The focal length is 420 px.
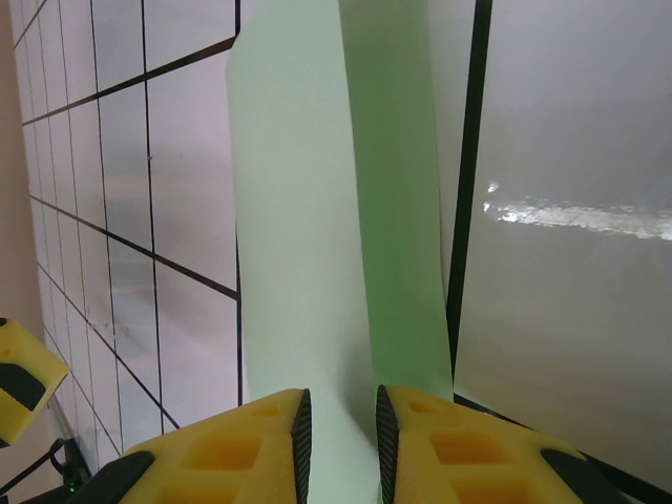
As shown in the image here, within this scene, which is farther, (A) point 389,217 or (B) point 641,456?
(A) point 389,217

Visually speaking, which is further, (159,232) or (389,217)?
(159,232)

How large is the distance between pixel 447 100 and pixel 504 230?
0.106 feet

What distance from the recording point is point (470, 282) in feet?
0.309

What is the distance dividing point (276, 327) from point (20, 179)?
26.12 inches

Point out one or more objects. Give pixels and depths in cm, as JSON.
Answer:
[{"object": "sheet", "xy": [315, 210], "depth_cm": 12.5}]

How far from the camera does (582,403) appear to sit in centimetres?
7.9

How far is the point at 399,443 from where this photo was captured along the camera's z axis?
6.9cm

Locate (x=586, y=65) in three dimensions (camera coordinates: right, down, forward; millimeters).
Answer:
(44, -34, 73)

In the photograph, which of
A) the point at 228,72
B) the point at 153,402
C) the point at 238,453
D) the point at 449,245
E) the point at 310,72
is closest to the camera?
the point at 238,453

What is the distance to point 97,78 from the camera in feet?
0.959

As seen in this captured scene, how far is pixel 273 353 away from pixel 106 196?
0.224 m

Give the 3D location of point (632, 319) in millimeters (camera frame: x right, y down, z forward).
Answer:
(52, 11, 72)

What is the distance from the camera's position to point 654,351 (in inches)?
2.75

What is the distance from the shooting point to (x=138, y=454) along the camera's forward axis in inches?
2.52

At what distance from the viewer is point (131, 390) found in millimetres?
314

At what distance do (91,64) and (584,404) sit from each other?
35.8 centimetres

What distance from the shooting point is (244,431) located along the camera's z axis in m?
0.070
